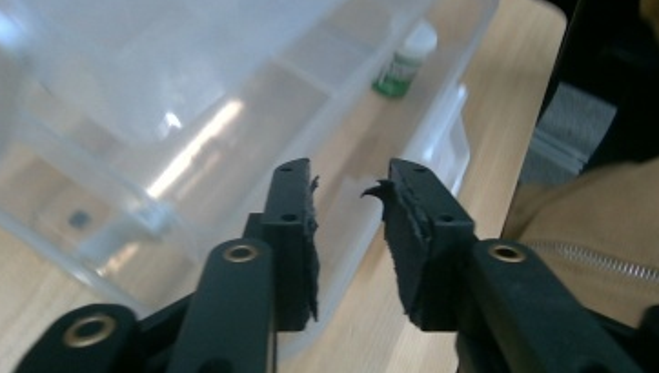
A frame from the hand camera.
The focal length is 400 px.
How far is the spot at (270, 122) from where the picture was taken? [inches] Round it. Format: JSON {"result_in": 12}
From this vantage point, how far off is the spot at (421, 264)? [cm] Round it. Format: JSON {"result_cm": 8}
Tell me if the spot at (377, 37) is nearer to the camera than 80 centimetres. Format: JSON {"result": true}
